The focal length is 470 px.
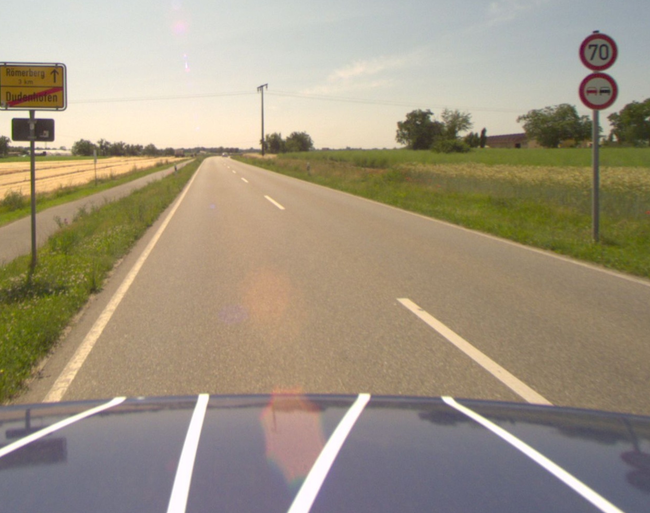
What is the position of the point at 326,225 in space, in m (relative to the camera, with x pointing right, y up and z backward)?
(-0.04, 0.69, -10.97)

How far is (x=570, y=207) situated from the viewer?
12.6 metres

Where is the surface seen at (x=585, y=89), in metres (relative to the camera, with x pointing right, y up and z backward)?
(3.89, 2.62, -8.18)

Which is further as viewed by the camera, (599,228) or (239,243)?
(599,228)

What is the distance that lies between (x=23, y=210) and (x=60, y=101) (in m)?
12.4

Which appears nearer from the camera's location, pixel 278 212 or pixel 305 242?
pixel 305 242

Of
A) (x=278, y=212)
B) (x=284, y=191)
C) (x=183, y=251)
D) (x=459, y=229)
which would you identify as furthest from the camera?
(x=284, y=191)

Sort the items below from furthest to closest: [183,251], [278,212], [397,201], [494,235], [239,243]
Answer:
[397,201] → [278,212] → [494,235] → [239,243] → [183,251]

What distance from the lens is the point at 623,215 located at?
1141 cm

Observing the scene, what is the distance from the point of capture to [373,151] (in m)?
51.6

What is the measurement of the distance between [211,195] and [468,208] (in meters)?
9.52

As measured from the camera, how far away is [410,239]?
9.77m

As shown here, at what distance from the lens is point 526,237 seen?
10.1m

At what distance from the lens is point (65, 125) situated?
5679mm

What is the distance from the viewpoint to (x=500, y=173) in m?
19.0

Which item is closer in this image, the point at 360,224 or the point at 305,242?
the point at 305,242

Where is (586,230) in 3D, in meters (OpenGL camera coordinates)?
(4.81, 0.63, -10.80)

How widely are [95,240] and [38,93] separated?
11.0ft

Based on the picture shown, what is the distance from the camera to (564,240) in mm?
9252

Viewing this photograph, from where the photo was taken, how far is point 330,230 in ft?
33.7

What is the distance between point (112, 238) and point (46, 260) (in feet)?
4.51

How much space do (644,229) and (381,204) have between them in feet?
21.9

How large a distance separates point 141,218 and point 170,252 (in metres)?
2.34
